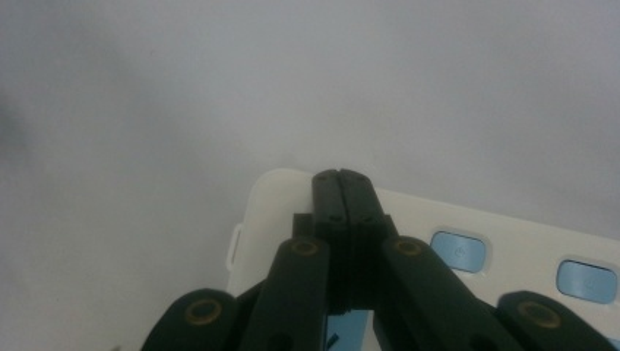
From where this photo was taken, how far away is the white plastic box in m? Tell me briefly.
Looking through the camera, the white plastic box is about 0.105 m away.
